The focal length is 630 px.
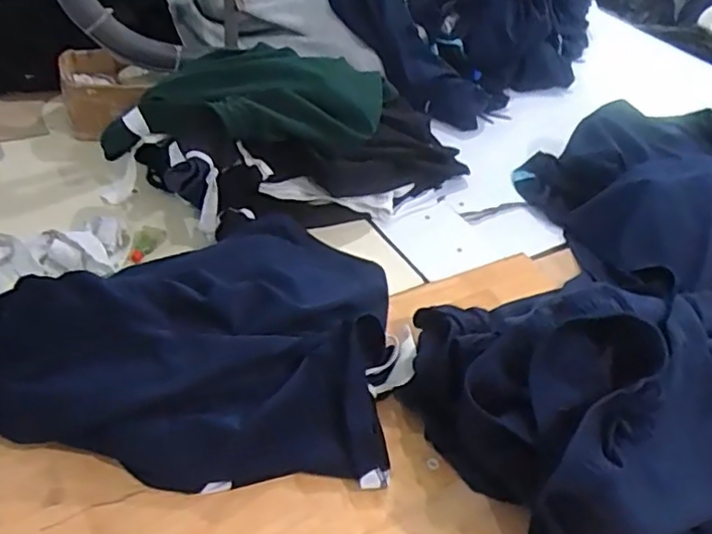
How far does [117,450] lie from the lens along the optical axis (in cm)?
58.0

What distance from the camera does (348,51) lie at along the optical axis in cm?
112.7

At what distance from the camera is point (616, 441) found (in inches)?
21.80

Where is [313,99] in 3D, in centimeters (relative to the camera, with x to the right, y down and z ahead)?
(-5.9, -23.3, 87.3)

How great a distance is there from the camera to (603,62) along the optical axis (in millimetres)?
1628

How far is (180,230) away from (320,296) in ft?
0.783

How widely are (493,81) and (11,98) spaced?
925 mm

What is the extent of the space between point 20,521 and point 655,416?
56.3 cm

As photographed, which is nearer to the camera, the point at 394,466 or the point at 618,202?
the point at 394,466

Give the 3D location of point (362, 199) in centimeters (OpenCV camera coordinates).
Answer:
(1.0, -9.9, 92.9)

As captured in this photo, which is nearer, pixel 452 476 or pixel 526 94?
pixel 452 476

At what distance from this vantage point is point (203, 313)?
64.3cm

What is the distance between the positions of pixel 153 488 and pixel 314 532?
152 mm

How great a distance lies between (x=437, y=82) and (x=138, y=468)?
92.0 centimetres

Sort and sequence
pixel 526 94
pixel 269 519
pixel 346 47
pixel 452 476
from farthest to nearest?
1. pixel 526 94
2. pixel 346 47
3. pixel 452 476
4. pixel 269 519

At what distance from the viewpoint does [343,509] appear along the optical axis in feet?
1.955

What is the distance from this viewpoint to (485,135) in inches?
48.04

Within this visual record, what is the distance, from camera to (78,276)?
23.45 inches

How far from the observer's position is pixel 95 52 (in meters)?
0.961

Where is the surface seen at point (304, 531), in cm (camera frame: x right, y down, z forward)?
(-4.7, 23.9, 57.4)

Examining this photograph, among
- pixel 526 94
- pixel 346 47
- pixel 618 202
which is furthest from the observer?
pixel 526 94

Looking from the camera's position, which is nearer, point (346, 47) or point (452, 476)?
point (452, 476)

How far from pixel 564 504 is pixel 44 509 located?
1.434ft
